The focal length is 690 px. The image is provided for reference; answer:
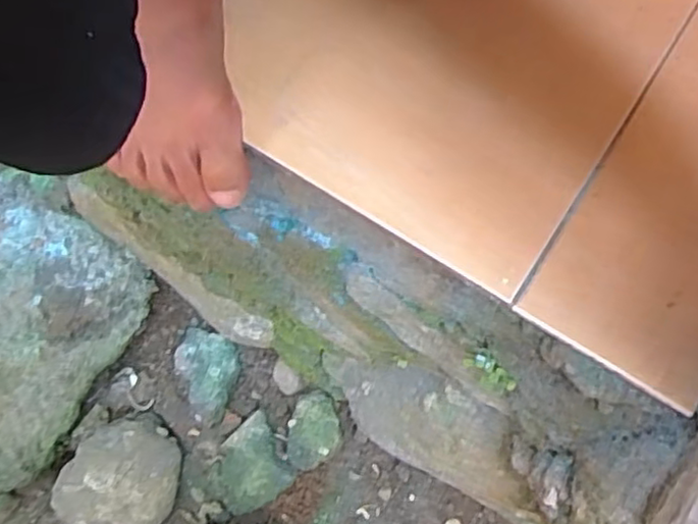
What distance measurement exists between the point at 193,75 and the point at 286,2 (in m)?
0.100

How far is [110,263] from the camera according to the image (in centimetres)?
78.6

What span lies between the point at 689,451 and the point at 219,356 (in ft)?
1.787

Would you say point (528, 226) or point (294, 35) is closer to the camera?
point (528, 226)

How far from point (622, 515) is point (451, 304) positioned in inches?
6.41

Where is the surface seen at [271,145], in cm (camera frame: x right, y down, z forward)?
(-4.7, -7.1, 42.4)

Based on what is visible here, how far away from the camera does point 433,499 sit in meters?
0.742

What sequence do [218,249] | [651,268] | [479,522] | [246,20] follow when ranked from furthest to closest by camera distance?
[479,522], [218,249], [246,20], [651,268]

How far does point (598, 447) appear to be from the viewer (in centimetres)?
42.2

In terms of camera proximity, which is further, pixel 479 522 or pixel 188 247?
pixel 479 522

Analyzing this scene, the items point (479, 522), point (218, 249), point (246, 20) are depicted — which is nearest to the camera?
point (246, 20)

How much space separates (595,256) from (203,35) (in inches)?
10.36

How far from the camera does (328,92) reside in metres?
0.441

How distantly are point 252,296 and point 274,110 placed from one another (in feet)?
0.840

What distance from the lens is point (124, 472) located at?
729 mm

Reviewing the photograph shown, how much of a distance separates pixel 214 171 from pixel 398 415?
31.6 centimetres

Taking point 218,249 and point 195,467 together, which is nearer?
point 218,249

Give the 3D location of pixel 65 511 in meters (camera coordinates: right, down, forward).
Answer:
(-0.305, 0.268, 0.745)

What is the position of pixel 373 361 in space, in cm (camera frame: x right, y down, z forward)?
(2.2, 9.0, 62.0)

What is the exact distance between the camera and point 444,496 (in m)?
0.739

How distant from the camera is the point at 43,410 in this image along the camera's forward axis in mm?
756

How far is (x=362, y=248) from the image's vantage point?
0.446 m

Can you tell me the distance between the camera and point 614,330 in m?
0.382
